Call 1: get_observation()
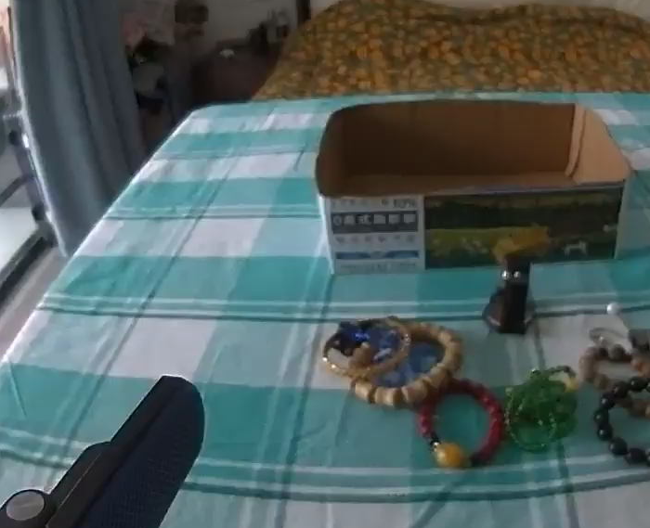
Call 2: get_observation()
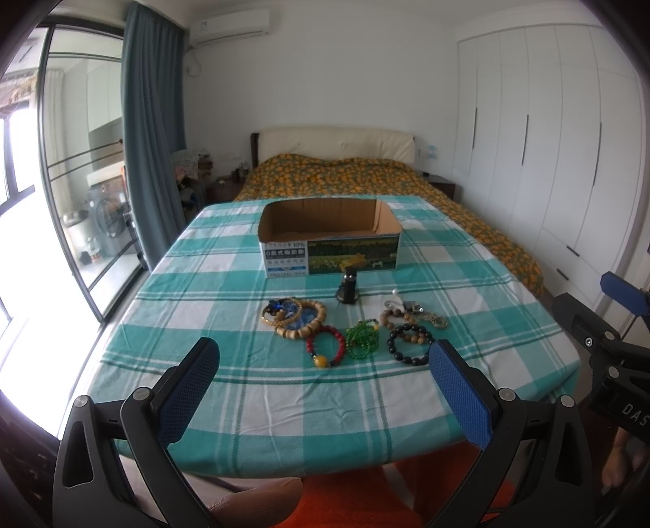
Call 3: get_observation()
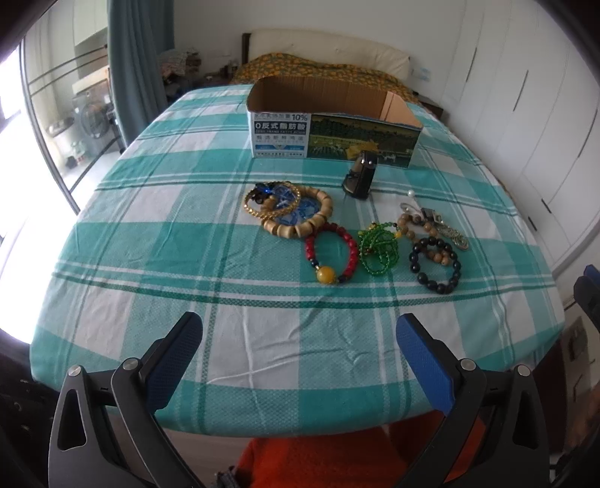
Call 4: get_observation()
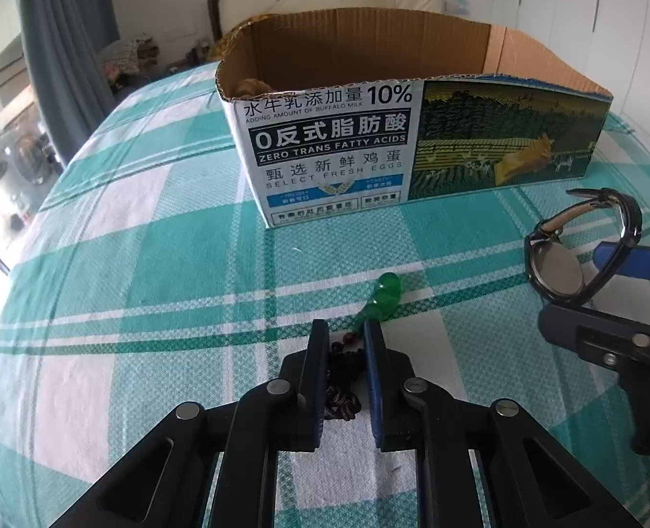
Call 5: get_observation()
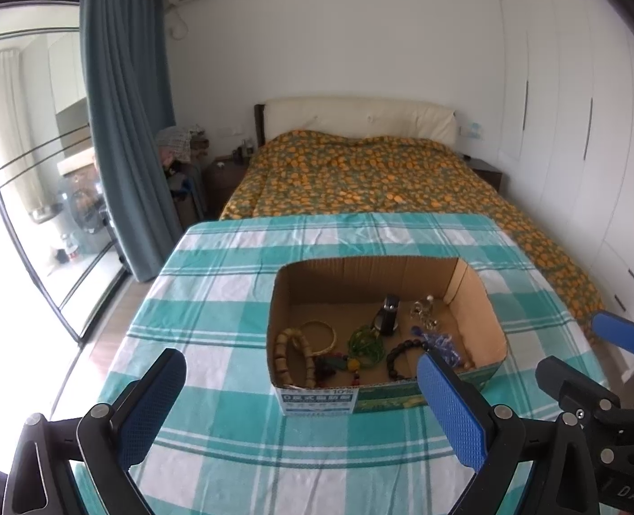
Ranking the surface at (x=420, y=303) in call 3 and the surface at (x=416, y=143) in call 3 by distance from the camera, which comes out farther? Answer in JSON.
{"estimate": "surface at (x=416, y=143) in call 3"}

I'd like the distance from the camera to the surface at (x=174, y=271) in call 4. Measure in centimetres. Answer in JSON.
{"estimate_cm": 16}

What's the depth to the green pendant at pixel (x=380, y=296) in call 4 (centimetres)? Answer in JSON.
{"estimate_cm": 13}

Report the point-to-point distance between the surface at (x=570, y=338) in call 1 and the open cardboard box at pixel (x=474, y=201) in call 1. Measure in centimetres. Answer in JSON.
{"estimate_cm": 14}

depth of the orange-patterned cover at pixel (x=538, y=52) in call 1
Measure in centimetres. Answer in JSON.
{"estimate_cm": 207}

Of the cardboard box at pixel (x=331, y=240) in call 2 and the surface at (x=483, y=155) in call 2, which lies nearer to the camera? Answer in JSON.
{"estimate": "cardboard box at pixel (x=331, y=240) in call 2"}

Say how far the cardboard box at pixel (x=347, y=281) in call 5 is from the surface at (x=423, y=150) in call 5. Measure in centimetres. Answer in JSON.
{"estimate_cm": 201}

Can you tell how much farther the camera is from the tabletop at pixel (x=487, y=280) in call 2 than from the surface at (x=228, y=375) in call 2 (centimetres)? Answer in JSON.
{"estimate_cm": 18}

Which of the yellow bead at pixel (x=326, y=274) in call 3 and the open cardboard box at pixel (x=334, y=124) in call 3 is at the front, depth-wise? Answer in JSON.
{"estimate": "yellow bead"}

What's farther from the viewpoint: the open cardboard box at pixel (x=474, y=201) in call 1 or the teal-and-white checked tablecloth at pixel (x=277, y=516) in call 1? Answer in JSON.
{"estimate": "open cardboard box"}

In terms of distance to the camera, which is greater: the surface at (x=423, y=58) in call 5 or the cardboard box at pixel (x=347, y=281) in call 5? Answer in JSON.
{"estimate": "surface at (x=423, y=58) in call 5"}

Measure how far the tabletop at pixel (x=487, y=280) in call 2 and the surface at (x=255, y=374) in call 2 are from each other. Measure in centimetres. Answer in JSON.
{"estimate_cm": 51}

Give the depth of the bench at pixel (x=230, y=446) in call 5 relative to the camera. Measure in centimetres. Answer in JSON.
{"estimate_cm": 26}

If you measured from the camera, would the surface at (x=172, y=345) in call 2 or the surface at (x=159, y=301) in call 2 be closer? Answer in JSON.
{"estimate": "surface at (x=172, y=345) in call 2"}

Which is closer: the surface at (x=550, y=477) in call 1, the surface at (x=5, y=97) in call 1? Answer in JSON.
{"estimate": "surface at (x=550, y=477) in call 1"}

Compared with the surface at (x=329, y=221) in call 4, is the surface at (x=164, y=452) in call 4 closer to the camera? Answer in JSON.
{"estimate": true}

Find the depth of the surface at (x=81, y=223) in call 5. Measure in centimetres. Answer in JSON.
{"estimate_cm": 176}

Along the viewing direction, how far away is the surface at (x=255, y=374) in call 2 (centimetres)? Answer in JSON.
{"estimate_cm": 31}

